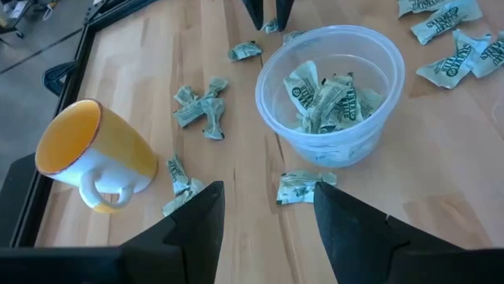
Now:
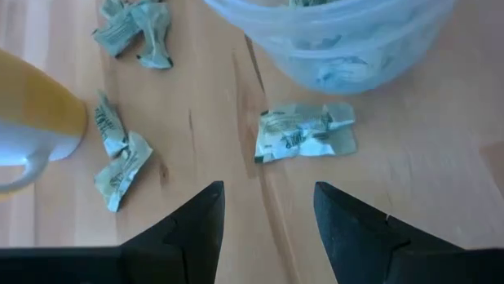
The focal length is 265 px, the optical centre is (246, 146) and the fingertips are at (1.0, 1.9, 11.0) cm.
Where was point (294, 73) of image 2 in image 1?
[303, 153]
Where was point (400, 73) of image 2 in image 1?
[362, 159]
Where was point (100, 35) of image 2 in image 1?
[178, 114]
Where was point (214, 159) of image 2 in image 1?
[249, 200]
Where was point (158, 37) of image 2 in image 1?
[216, 119]
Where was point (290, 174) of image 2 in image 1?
[298, 213]
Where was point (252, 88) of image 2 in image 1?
[276, 158]
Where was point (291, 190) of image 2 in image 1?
[298, 222]
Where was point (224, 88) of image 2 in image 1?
[258, 156]
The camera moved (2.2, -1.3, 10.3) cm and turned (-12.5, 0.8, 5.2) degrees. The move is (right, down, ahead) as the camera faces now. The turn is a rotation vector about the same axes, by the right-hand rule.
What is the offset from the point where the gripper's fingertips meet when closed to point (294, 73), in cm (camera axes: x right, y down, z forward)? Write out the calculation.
In image 1: (303, 153)
Lens distortion: small
Without the rotation = (303, 153) rotated by (12.5, -0.8, -5.2) degrees = (298, 90)
Parallax in y = 90 − 73 = 17 px
Pixels from centre = 90 − 146 = -56 px
Depth = (focal length × move down − pixels from centre × move ahead) ÷ parallax = (265 × (-1.3) − (-56) × 10.3) ÷ 17 = (-344.5 − (-576.8)) ÷ 17 = 232.3 ÷ 17 = 13.7 cm
Right of the camera = (x − centre x) × depth ÷ focal length = (294 − 246) × 13.7 ÷ 265 = 2.5 cm
Down from the camera = (y − centre y) × depth ÷ focal length = (73 − 146) × 13.7 ÷ 265 = -3.8 cm
From the fingertips = (right, down, depth) − fingertips = (2.5, -3.8, 13.7) − (1.0, 1.9, 11.0) = (1.5, -5.7, 2.7) cm
Between the fingers? no
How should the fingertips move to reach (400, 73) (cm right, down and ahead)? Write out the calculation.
In image 1: (362, 159)
Lens distortion: small
Without the rotation = (362, 159) rotated by (12.5, -0.8, -5.2) degrees = (358, 90)
Parallax in x = 358 − 400 = -42 px
Pixels from centre = 358 − 246 = 112 px
Depth = (focal length × move right − pixels from centre × move ahead) ÷ parallax = (265 × 2.2 − 112 × 10.3) ÷ (-42) = (583 − 1153.6) ÷ (-42) = -570.6 ÷ (-42) = 13.6 cm
Right of the camera ≈ 8.1 cm
Down from the camera ≈ -3.8 cm
From the fingertips = (right, down, depth) − fingertips = (8.1, -3.8, 13.6) − (1.0, 1.9, 11.0) = (7.1, -5.7, 2.6) cm
Between the fingers? no
